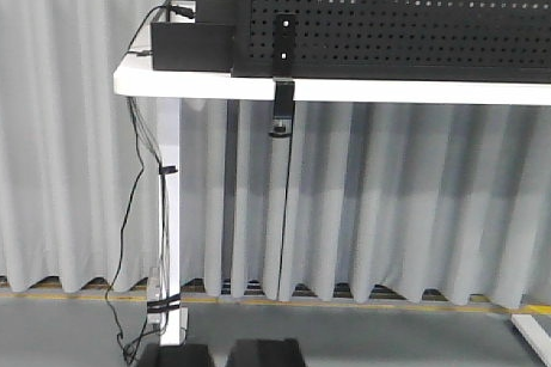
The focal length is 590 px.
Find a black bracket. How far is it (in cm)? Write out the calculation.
Location: (283, 111)
Endpoints: (281, 136), (285, 15)
Apparent size = √((285 − 281)² + (136 − 15)²) = 121 px
Real size ≈ 17.6 cm
Depth = focal length × real size ÷ apparent size = 590 × 17.6 ÷ 121 = 85.8 cm
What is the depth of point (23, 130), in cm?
166.6
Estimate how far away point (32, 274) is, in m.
1.857
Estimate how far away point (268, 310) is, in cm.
182.8
